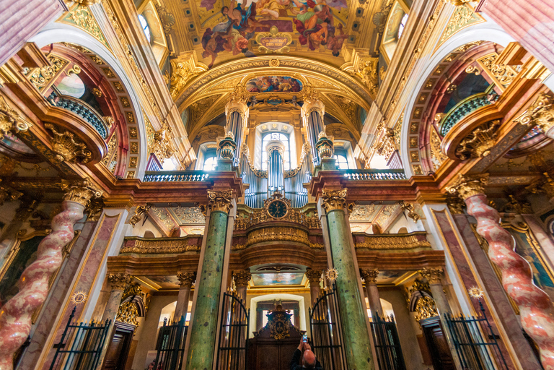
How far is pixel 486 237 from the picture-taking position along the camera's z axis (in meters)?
6.63

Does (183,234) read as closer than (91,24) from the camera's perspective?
No

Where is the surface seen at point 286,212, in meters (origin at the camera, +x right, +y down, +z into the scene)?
(0.34, 0.96, 9.02)

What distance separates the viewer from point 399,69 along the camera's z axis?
10.1 meters

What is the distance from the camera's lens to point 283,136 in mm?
17016

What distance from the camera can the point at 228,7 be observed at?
12430 mm

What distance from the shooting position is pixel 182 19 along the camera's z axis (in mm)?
12031

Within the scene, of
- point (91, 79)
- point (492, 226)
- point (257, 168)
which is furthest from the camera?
point (257, 168)

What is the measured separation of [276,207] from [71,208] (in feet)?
19.8

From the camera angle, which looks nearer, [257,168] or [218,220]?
[218,220]

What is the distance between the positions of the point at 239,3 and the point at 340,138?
9027 mm

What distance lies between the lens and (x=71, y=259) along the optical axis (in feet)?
25.0

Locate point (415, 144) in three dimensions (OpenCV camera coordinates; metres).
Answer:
(5.36, -1.55, 10.06)

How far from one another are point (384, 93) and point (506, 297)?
8405mm

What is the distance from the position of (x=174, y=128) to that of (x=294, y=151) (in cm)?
687

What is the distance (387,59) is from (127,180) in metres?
11.8

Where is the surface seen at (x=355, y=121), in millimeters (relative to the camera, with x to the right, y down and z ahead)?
(4662, -3726, 15320)

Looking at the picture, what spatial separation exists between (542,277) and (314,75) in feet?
40.7

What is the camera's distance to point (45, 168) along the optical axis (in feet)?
24.4

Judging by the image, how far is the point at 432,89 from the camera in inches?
355

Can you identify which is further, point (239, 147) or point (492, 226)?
point (239, 147)

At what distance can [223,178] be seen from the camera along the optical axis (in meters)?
8.93

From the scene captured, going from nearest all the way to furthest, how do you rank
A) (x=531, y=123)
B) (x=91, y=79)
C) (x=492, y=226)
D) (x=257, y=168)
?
(x=531, y=123)
(x=492, y=226)
(x=91, y=79)
(x=257, y=168)
